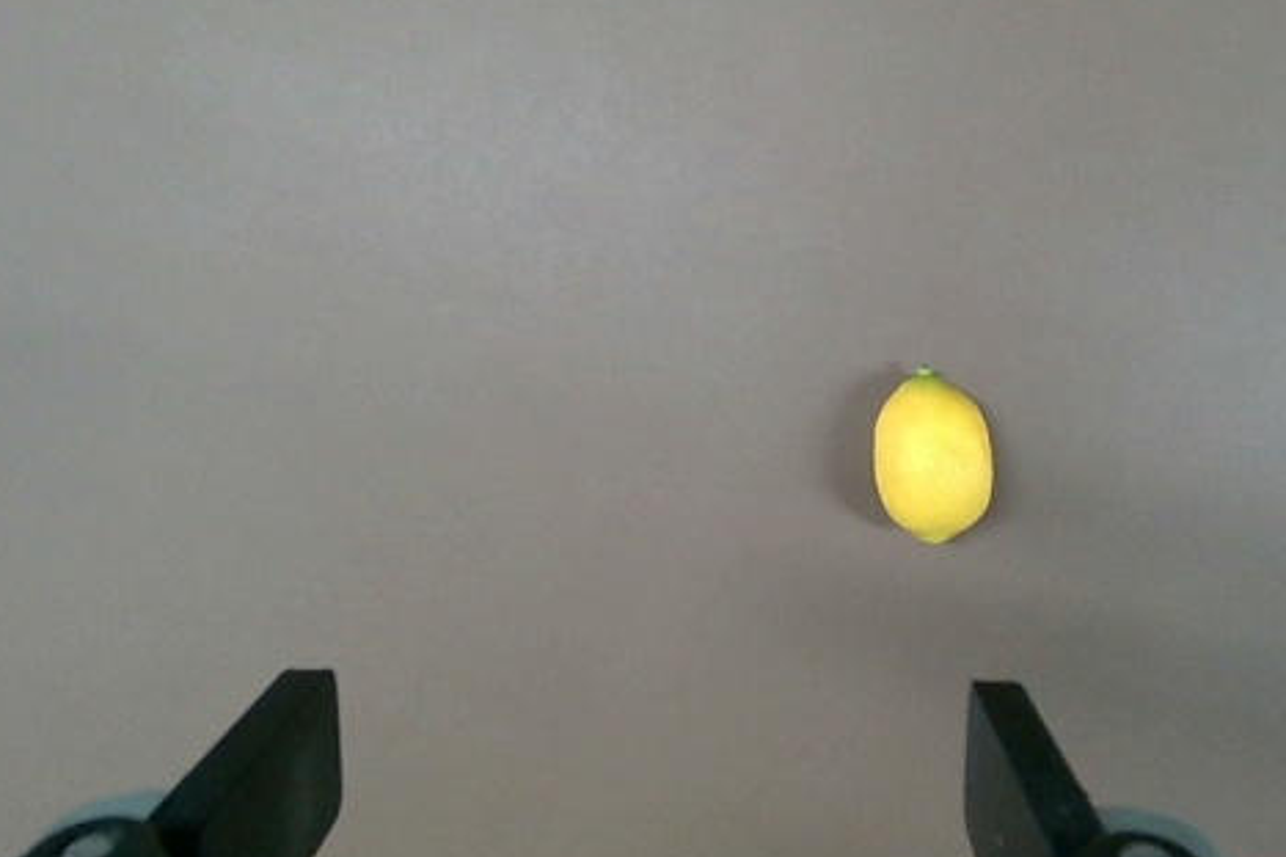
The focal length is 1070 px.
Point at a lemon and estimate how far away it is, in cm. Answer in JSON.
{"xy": [929, 434], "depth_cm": 55.5}
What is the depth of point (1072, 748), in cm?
60.9
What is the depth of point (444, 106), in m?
0.627
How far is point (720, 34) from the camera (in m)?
0.616
